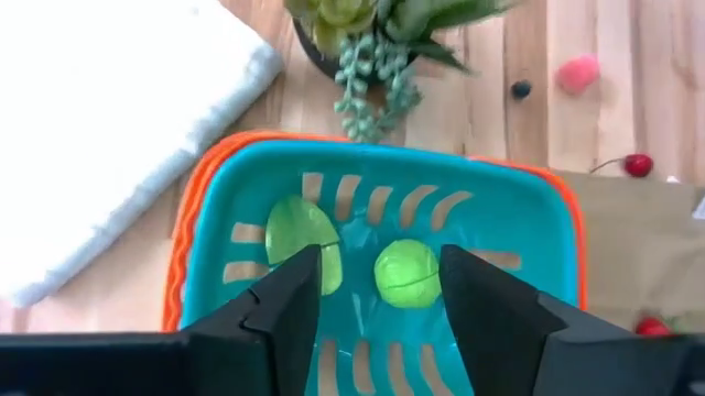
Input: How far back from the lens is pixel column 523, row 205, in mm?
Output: Its depth is about 228 mm.
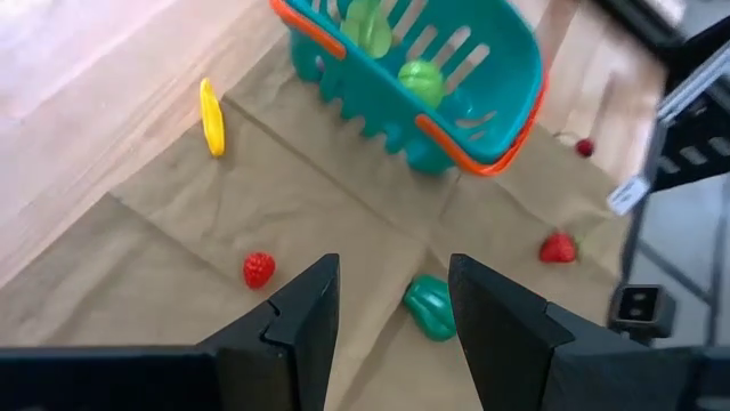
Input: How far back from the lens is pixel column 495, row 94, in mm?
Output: Its depth is about 370 mm.
